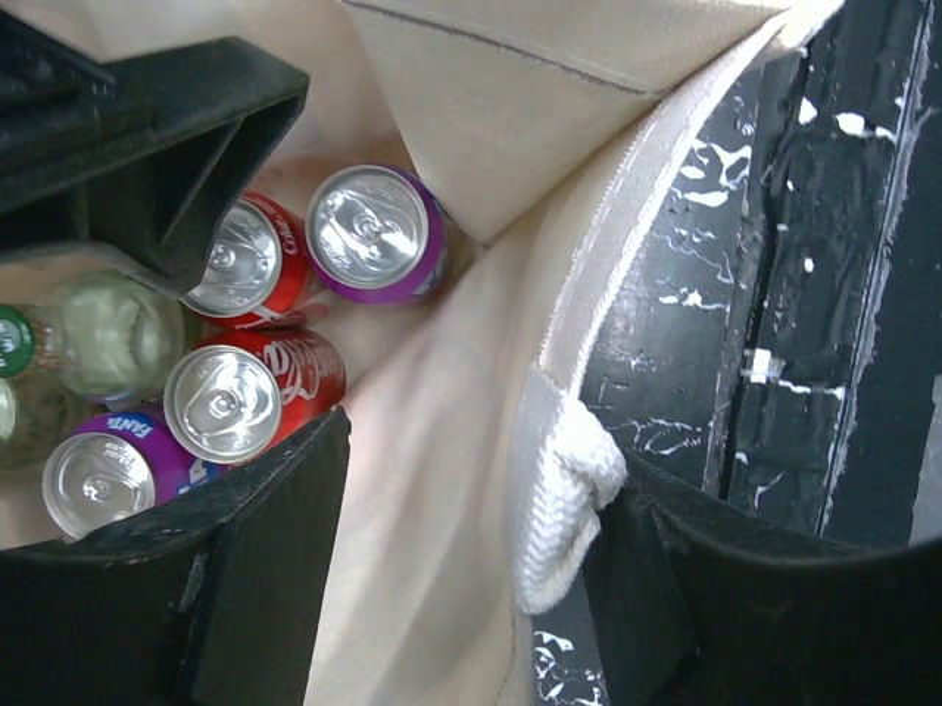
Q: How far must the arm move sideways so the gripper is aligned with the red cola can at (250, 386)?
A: 93 millimeters left
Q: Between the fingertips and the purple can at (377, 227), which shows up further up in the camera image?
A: the purple can at (377, 227)
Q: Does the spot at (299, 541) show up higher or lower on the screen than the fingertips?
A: lower
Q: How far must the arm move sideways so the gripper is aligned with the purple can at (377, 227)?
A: 35 millimeters left
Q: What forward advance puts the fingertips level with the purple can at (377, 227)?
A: 124 millimeters
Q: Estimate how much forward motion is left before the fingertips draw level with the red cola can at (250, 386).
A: 74 millimeters
